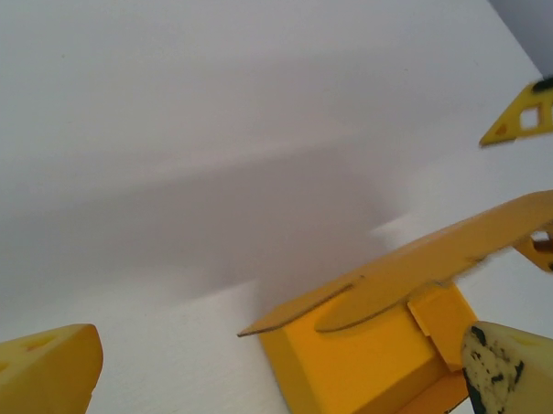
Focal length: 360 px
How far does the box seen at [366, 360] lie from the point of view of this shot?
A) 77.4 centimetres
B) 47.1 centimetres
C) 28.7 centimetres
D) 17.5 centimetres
C
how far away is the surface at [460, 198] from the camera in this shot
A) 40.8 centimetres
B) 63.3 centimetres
A
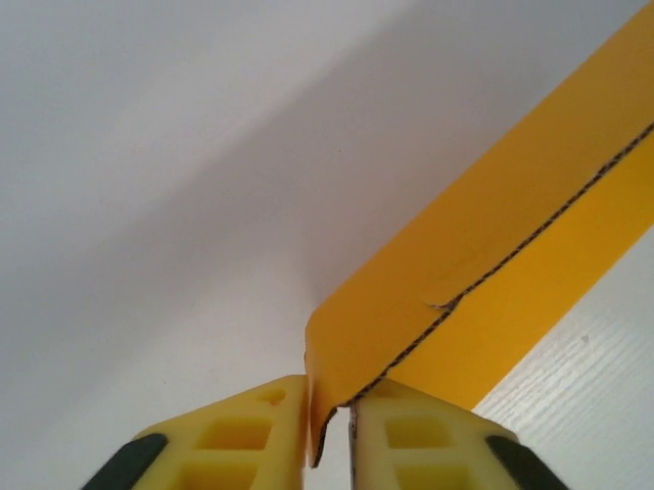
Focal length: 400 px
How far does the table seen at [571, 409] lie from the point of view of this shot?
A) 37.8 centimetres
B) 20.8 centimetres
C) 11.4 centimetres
B
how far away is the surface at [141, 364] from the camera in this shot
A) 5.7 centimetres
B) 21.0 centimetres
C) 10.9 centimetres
B
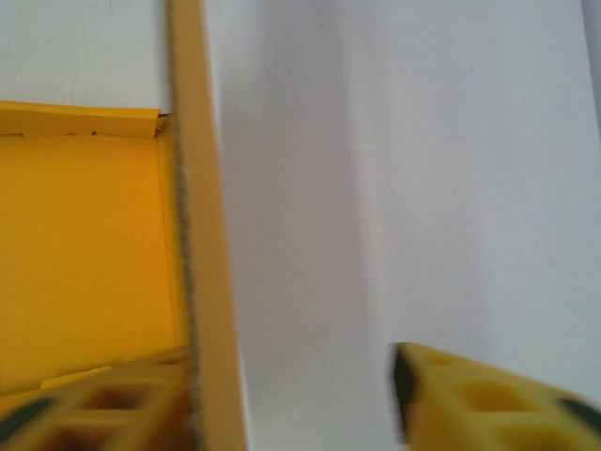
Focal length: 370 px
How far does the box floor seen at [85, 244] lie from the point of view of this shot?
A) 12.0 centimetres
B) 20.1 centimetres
B
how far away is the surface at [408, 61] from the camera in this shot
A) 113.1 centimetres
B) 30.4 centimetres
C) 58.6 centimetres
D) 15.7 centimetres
B
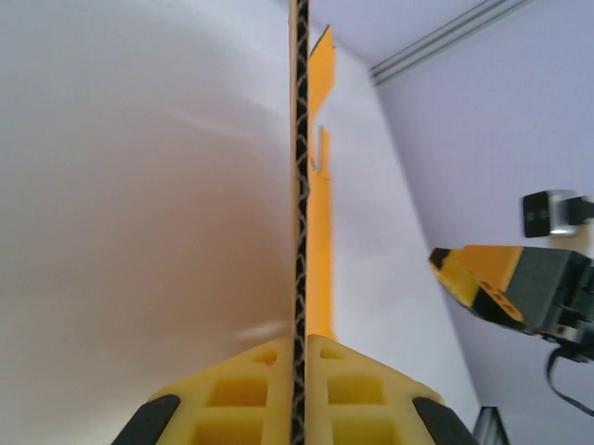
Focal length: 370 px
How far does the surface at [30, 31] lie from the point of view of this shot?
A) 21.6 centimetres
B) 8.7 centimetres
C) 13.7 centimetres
A
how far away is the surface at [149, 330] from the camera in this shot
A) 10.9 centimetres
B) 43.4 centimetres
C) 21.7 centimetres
C
